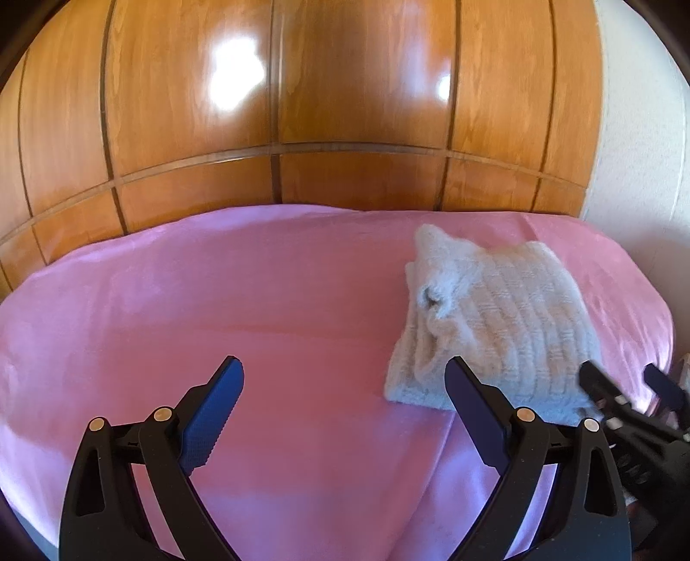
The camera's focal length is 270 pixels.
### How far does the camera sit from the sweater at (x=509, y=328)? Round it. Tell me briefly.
The sweater at (x=509, y=328) sits 21 centimeters from the camera.

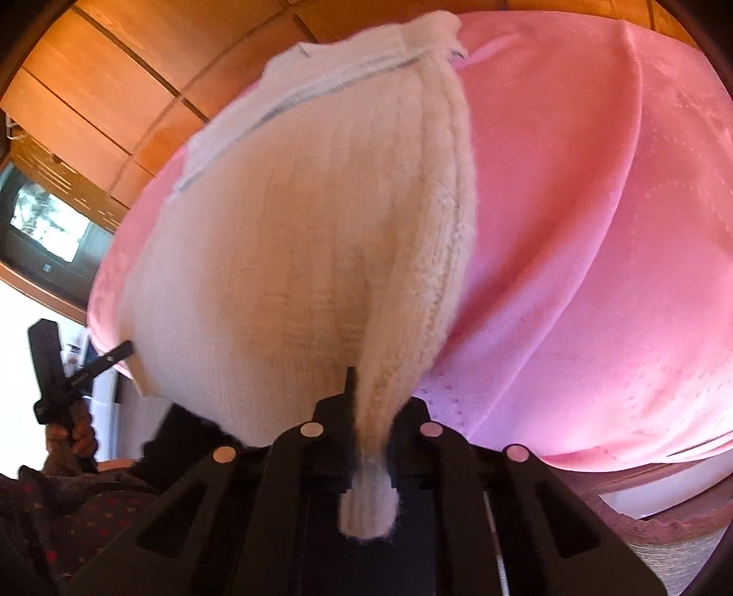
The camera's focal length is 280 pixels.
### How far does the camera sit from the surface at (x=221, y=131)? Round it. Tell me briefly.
The surface at (x=221, y=131) sits 31 centimeters from the camera.

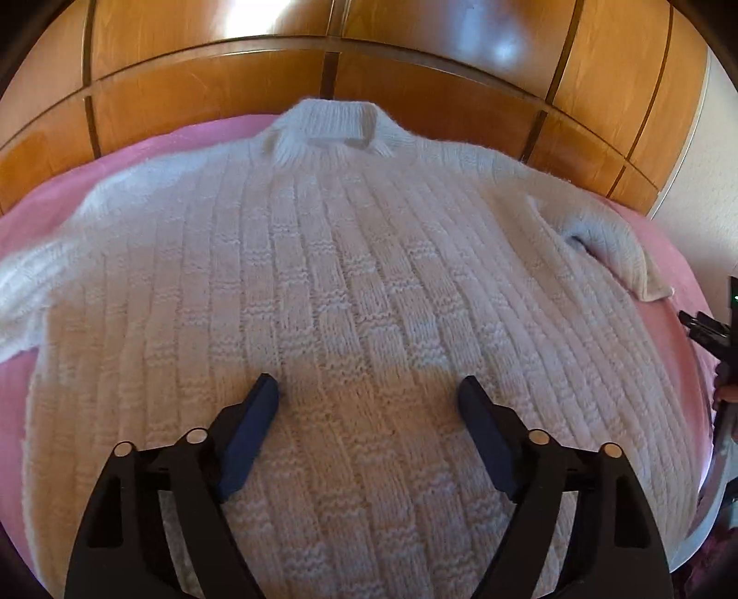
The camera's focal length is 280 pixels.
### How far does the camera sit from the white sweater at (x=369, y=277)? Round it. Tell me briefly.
The white sweater at (x=369, y=277) sits 15 centimeters from the camera.

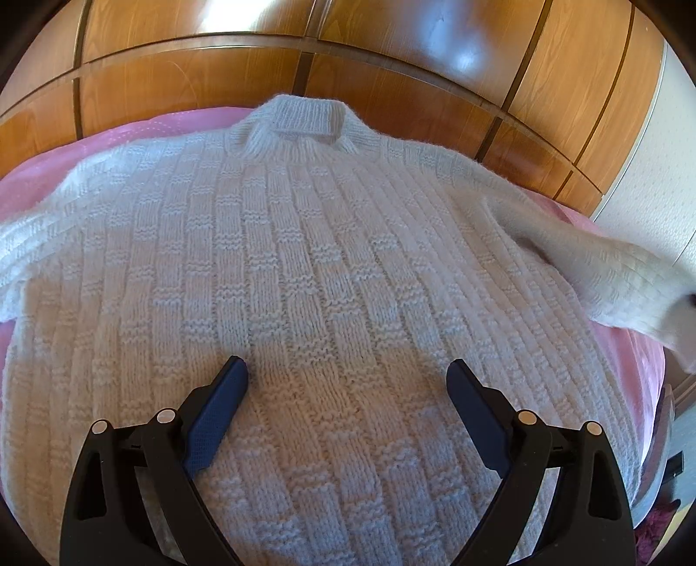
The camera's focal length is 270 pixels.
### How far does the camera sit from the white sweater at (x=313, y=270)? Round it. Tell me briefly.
The white sweater at (x=313, y=270) sits 14 centimeters from the camera.

